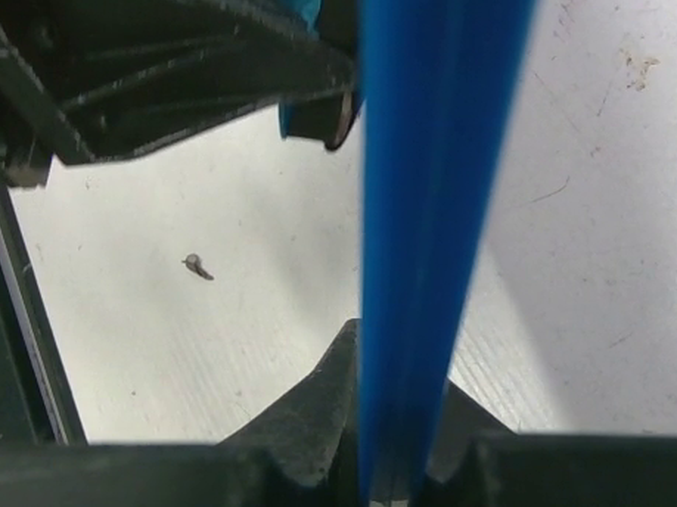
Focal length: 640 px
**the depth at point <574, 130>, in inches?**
10.7in

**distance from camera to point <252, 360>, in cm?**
33.4cm

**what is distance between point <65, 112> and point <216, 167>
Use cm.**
19.9cm

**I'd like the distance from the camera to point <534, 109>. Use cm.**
28.2cm

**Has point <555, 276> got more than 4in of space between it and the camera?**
Yes

